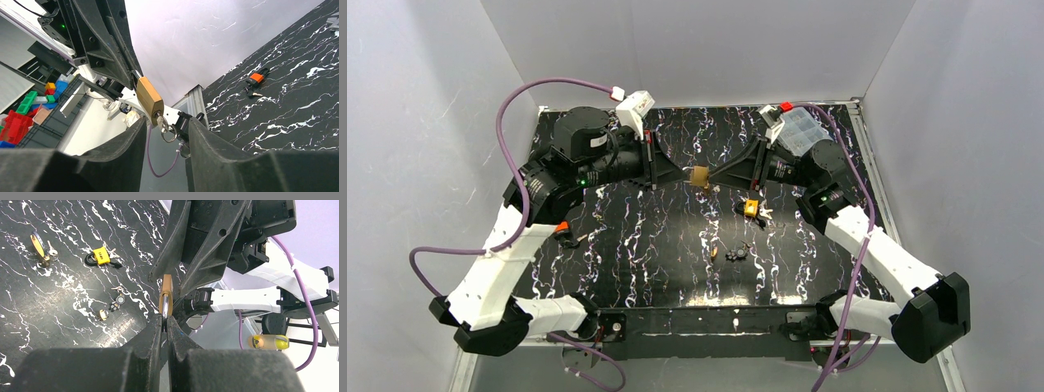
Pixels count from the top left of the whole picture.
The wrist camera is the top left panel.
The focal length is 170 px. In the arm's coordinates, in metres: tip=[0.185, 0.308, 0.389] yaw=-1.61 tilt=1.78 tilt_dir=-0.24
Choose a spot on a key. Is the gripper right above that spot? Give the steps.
Key: at (162, 122)
Spot straight below the gripper: (160, 118)
Offset right in the image: about -0.003 m
Offset up in the image: about 0.001 m
Image right, in the arm's axes = (cos(yaw), sin(yaw)) = (cos(-1.61), sin(-1.61)) = (-0.039, -0.999)
Image up, in the arm's axes = (-sin(yaw), cos(yaw)) = (0.999, -0.039)
Move = offset right * image right + offset up * image up = -0.003 * (-0.039, -0.999) + 0.001 * (0.999, -0.039) = (0.001, 0.003) m
New position = tip + move = (0.185, 0.308) + (0.001, 0.003) = (0.186, 0.311) m
Distance to move = sqrt(0.001^2 + 0.003^2) = 0.003 m
Lined up (within 0.02 m)? 0.003 < 0.02, so yes
